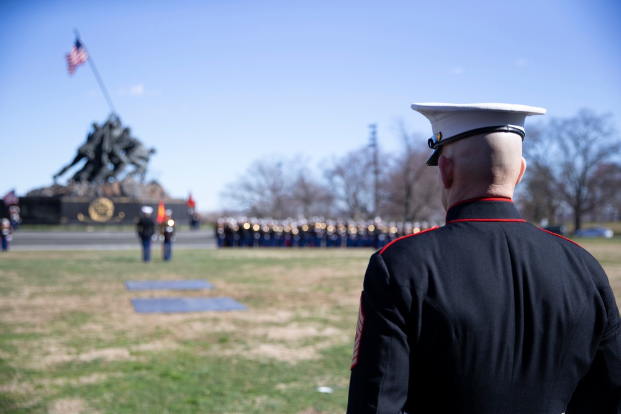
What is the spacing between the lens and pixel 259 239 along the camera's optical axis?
28641mm

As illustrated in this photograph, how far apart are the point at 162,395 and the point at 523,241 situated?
420 centimetres

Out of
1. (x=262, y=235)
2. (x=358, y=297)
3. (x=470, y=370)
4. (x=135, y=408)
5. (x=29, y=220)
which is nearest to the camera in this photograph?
(x=470, y=370)

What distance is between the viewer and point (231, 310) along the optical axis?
923 centimetres

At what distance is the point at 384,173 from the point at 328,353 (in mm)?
44038

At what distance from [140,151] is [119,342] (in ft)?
169

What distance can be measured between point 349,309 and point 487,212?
805 cm

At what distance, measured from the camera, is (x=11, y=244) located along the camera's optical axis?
88.8 ft

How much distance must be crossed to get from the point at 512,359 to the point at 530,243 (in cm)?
37

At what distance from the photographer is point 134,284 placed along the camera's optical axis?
12172mm

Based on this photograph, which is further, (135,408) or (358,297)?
(358,297)

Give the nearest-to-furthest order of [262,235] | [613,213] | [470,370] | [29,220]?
[470,370] < [262,235] < [29,220] < [613,213]

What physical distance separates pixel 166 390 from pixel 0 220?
69.4 ft

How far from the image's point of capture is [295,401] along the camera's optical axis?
4.95 meters

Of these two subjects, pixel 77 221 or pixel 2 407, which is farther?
pixel 77 221

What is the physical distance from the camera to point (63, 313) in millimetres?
8703

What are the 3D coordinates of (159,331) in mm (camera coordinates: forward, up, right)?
(7516, -1719, -2082)

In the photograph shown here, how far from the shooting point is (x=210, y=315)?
28.7 feet

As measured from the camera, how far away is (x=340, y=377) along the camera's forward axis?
18.7ft

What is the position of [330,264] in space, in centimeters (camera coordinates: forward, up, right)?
(1898, -199, 70)

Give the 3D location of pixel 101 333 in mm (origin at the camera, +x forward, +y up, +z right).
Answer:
(7344, -1704, -2811)

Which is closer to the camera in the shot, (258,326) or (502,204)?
(502,204)

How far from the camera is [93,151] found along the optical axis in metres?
53.8
